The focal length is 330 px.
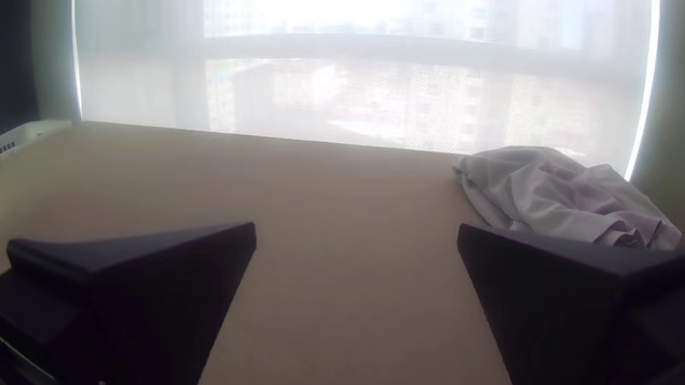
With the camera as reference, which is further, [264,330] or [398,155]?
[398,155]

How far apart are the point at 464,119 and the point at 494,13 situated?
25.4 centimetres

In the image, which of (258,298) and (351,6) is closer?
(258,298)

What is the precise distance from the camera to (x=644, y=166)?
1.950 ft

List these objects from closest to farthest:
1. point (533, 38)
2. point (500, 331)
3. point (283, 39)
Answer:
point (500, 331)
point (533, 38)
point (283, 39)

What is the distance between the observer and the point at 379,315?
24.7cm

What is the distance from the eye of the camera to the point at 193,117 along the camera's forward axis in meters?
0.886

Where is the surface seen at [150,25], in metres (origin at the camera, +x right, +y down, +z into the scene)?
(-0.588, -0.475, 0.781)

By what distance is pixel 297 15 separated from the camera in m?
0.692

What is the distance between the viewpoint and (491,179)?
0.373 meters

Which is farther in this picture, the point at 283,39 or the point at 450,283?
the point at 283,39

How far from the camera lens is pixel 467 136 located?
724 mm

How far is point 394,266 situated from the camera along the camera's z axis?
298mm

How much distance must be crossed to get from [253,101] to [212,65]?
15.8 centimetres

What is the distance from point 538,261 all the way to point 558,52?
29.00 inches

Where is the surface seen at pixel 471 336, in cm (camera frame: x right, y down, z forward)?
(9.4, 11.1, 22.0)

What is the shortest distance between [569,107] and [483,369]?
0.674m

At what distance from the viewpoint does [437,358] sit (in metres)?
0.207

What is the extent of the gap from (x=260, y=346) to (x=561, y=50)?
2.519 feet

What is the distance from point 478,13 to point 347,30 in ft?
0.975

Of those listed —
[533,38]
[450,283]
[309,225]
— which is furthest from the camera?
[533,38]

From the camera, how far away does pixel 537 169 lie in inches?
12.31

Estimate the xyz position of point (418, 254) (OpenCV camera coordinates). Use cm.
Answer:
(7.2, 6.1, 31.3)
